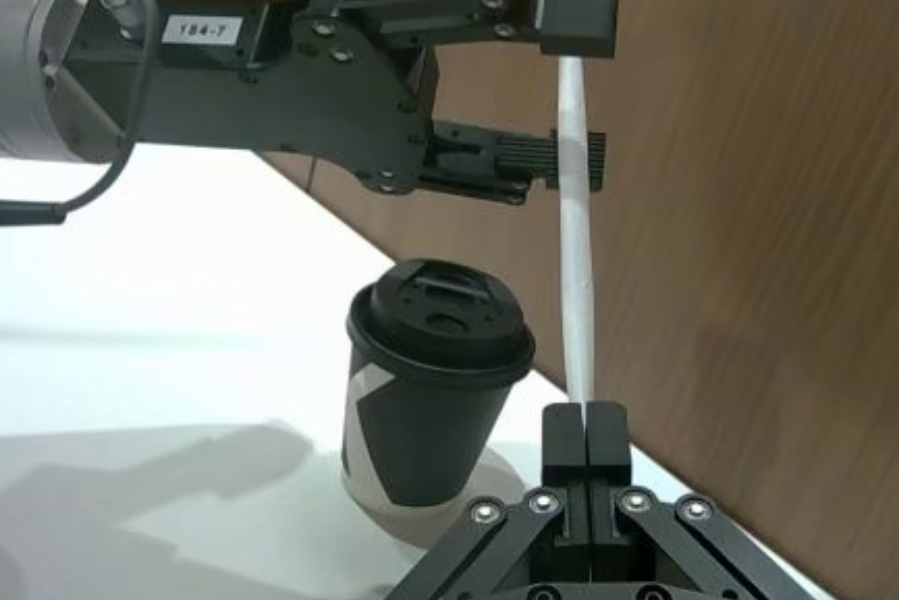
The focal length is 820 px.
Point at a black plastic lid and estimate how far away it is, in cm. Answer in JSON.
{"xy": [437, 320], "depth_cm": 37.3}
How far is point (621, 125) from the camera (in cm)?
50.3
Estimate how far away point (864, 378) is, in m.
0.419
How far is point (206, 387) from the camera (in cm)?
45.1
